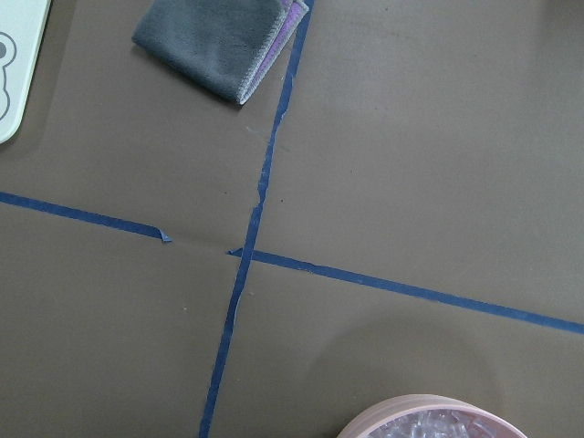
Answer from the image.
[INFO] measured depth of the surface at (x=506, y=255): 0.43 m
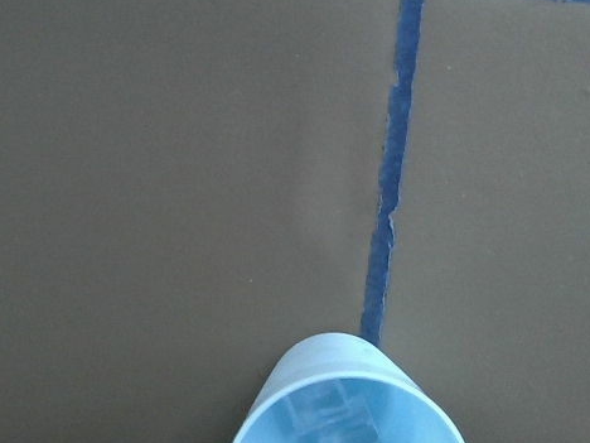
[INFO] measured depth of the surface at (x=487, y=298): 0.25 m
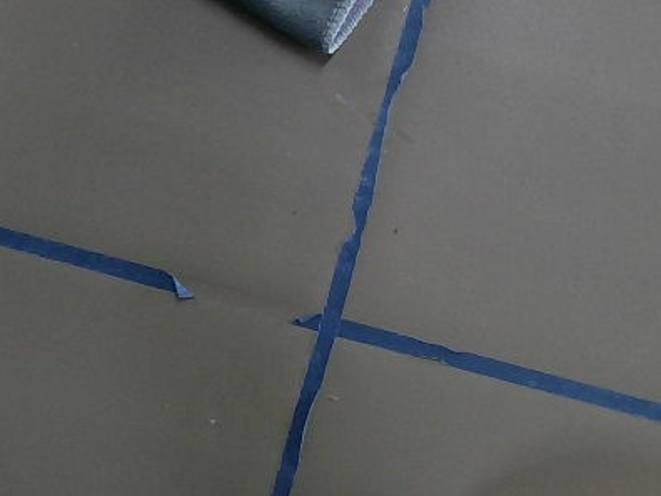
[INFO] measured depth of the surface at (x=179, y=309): 0.41 m
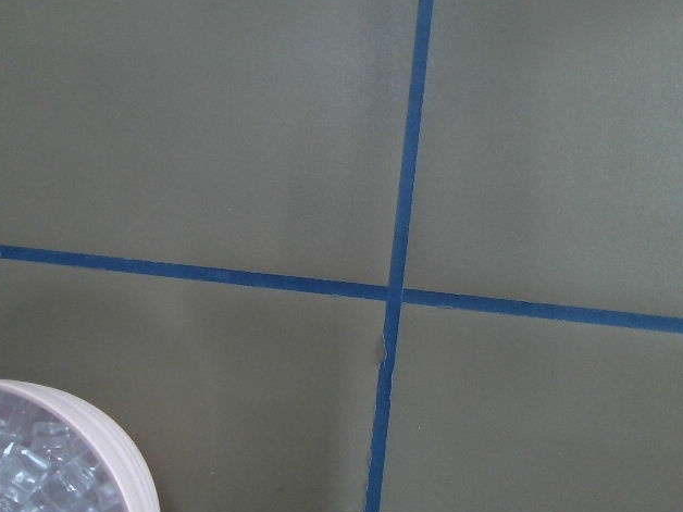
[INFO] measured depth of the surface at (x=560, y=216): 0.34 m
